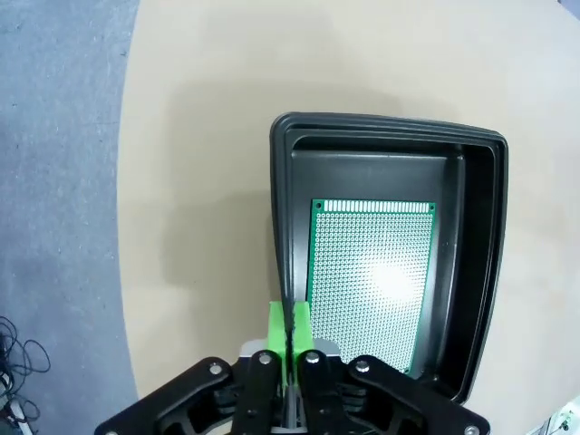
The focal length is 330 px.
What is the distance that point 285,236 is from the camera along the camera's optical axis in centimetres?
12.2

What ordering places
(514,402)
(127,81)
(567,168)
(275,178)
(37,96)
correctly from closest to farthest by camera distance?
(275,178) → (127,81) → (567,168) → (514,402) → (37,96)

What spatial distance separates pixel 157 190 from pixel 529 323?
0.35 m

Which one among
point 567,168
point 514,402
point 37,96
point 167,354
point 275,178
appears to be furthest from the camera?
point 37,96

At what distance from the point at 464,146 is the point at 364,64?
8.2 cm

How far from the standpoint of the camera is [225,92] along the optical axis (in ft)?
0.56

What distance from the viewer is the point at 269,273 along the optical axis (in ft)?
0.62

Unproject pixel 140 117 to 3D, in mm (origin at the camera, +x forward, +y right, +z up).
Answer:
(163, -84, 58)

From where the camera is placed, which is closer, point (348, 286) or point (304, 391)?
point (304, 391)

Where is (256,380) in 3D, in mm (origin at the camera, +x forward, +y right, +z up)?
(95, -11, -50)

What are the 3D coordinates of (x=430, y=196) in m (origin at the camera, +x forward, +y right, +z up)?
(0.164, 0.075, 0.014)

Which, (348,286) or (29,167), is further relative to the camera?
(29,167)

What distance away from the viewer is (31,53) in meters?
0.81

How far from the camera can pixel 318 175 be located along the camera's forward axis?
0.15 meters

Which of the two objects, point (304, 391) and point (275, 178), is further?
point (275, 178)

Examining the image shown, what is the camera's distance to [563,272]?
263 millimetres

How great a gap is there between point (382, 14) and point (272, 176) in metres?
0.16

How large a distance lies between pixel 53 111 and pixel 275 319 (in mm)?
1169

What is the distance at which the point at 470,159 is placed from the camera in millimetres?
160

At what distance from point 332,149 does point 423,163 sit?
52mm

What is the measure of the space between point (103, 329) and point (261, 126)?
113.0 centimetres

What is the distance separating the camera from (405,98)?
0.645ft

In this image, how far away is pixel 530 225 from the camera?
0.24 meters
